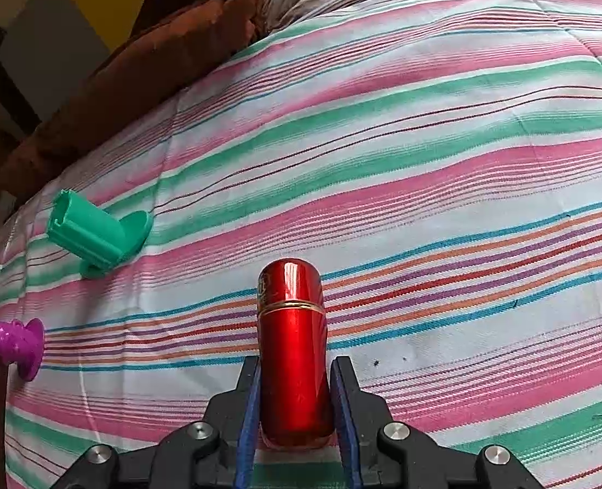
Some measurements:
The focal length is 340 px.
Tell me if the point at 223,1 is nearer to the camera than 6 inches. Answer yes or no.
no
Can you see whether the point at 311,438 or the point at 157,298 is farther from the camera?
the point at 157,298
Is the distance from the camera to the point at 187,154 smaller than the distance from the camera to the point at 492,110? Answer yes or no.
no
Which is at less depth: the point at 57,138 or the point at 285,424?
the point at 285,424
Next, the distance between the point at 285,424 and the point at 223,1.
around 11.6 inches
